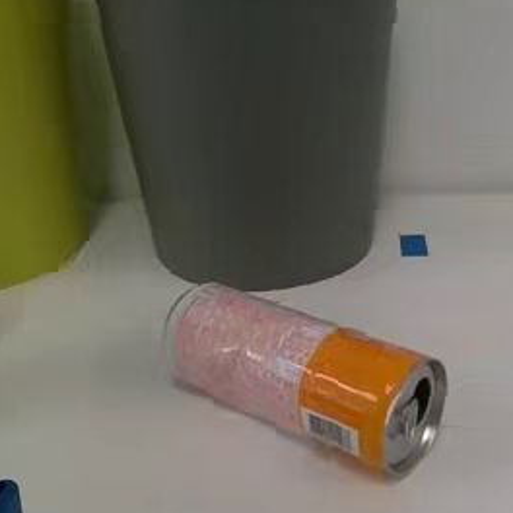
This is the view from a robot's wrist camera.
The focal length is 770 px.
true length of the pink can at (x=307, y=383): 13.4 cm.
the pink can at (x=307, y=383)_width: 5.4 cm.
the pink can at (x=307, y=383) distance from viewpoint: 32.4 cm.
